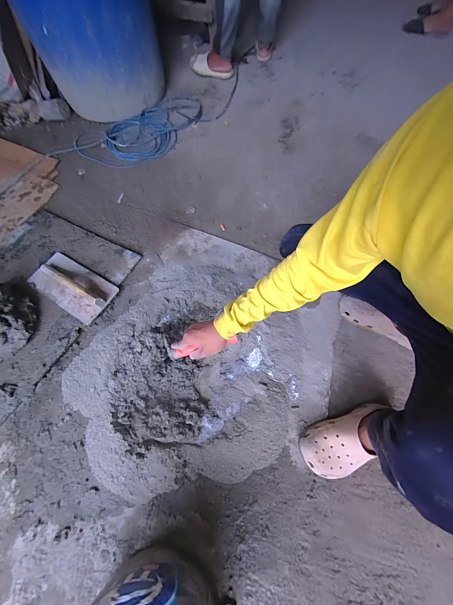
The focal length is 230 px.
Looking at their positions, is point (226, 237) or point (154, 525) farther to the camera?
point (226, 237)

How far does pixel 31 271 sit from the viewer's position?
0.821 meters

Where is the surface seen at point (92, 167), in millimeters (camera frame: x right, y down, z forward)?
(-599, -604, 1040)

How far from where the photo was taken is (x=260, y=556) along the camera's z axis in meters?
0.506

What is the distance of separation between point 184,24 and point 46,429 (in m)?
1.834

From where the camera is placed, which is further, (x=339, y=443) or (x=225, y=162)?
(x=225, y=162)

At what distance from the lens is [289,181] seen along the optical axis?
101.6cm

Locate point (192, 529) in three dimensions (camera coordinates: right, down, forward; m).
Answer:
(-0.078, 0.517, 0.530)

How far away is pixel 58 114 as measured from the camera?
1096 mm

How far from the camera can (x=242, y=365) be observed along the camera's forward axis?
2.170 ft

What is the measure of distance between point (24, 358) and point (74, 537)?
0.479m

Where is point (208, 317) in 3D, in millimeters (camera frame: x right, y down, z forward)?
(-58, 48, 737)

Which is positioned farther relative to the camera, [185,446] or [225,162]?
[225,162]

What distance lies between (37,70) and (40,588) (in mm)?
1835

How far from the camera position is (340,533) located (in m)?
0.519

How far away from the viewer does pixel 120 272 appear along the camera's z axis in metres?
0.811

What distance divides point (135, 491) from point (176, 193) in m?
0.995

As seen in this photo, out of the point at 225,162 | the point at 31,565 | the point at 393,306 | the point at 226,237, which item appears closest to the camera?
the point at 393,306

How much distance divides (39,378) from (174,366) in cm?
40.4

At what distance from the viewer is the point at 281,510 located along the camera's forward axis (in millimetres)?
536

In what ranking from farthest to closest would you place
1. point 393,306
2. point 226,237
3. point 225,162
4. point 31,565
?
point 225,162 → point 226,237 → point 31,565 → point 393,306

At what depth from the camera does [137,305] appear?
765 mm

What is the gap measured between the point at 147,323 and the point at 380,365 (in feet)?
2.307
